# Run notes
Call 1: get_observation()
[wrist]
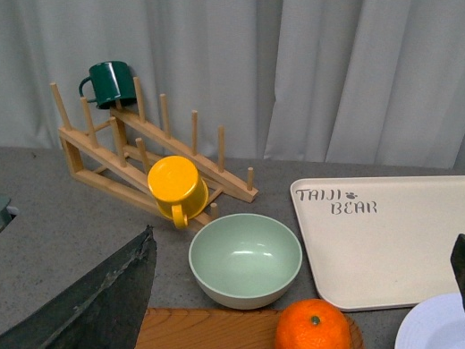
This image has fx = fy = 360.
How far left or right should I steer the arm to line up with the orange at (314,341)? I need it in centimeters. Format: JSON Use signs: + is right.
{"right_cm": 3.0}
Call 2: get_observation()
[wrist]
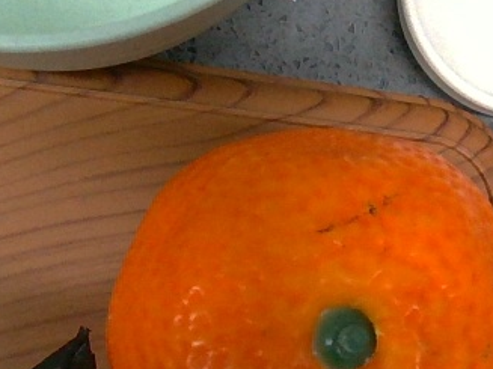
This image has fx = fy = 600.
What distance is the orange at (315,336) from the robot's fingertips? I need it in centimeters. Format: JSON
{"value_cm": 2.5}
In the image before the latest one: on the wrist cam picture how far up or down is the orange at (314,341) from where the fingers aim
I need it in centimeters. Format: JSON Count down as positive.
{"down_cm": 21.5}
